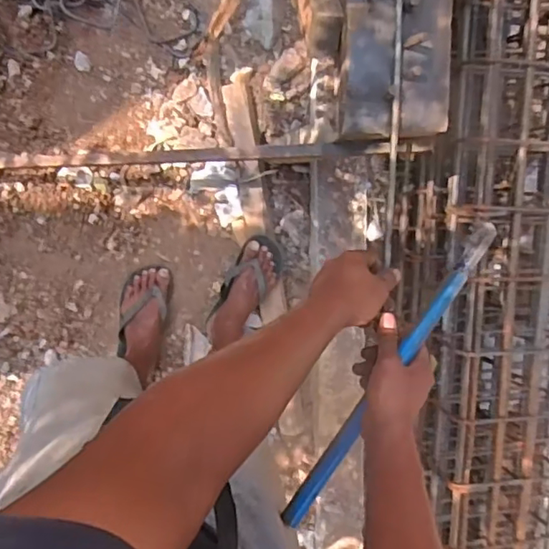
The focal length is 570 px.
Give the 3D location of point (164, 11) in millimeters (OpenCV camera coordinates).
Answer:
(-238, -571, 1245)

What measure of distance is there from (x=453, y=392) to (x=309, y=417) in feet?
1.67

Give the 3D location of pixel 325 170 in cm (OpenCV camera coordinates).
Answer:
(11.9, -24.5, 135.0)

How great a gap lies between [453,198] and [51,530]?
95.3 cm

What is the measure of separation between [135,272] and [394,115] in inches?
34.75

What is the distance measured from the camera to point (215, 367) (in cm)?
38.8

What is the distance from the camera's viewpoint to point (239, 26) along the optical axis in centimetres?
127.5

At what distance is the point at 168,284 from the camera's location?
1389mm

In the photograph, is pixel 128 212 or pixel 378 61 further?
pixel 128 212

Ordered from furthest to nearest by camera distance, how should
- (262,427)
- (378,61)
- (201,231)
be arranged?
(201,231) > (378,61) > (262,427)

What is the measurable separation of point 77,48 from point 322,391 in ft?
3.24

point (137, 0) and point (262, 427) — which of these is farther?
point (137, 0)

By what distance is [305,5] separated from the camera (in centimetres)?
67.0

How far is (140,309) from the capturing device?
52.45 inches

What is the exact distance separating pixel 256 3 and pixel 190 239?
552mm

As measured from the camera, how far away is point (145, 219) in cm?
133.9

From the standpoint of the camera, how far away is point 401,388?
1.963 feet

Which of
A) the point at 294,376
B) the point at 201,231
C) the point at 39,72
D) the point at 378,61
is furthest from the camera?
the point at 201,231

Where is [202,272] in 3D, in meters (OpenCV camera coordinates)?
(-0.175, -0.004, 1.399)

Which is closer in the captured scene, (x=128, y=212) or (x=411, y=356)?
(x=411, y=356)

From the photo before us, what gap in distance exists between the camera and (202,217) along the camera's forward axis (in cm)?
136.3

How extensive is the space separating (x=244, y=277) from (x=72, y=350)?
425 millimetres

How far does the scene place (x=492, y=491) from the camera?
1074 millimetres
